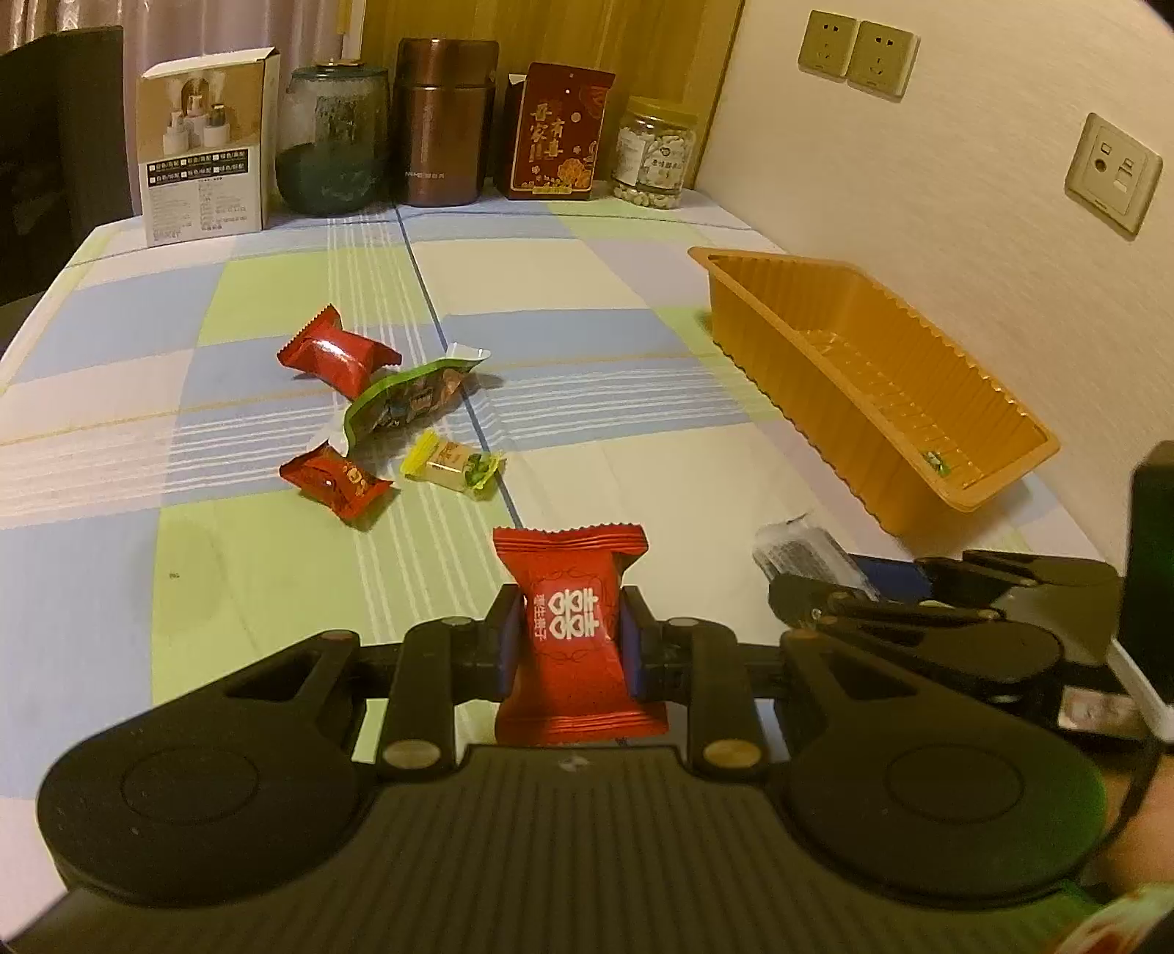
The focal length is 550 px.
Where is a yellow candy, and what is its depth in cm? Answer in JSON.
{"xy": [452, 469], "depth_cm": 26.2}
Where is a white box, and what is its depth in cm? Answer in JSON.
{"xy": [205, 175], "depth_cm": 38.3}
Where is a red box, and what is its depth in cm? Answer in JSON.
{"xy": [562, 132], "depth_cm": 54.2}
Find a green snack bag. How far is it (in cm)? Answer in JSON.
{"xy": [406, 395], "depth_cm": 27.6}
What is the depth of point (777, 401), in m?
0.360
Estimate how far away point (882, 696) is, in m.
0.073
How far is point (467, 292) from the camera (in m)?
0.412
